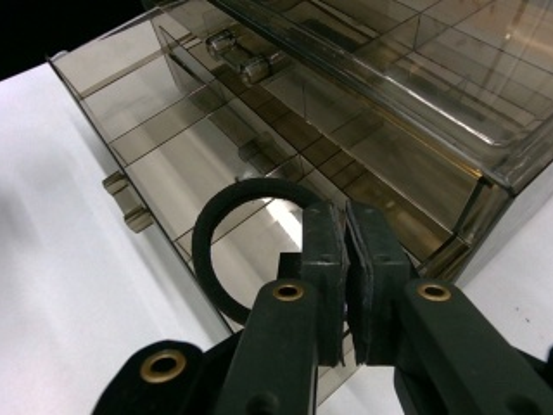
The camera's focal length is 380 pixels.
Query: Which of these is closer to the viewer: the point at (x=170, y=68) or the point at (x=519, y=287)?
Result: point at (x=519, y=287)
Query: quick q: the point at (x=94, y=248) under 89 mm from the cam? Answer yes or no.
Result: no
Query: Please report the distance between the lens and the point at (x=510, y=280). Measure in millimetres.
Result: 175
Query: Could you check which is nearer to the camera, the point at (x=527, y=258) or the point at (x=251, y=206)?
Result: point at (x=527, y=258)
Query: What's the distance from my viewpoint to the point at (x=393, y=350) (millimetres)?
Result: 74
Query: If you measured straight from the point at (x=519, y=287) to the point at (x=510, y=280) with a ruler, what would you get (millimetres)?
Result: 5
Query: Could you work out the distance between the point at (x=393, y=350) and the point at (x=527, y=258) (millimetres)?
Result: 149
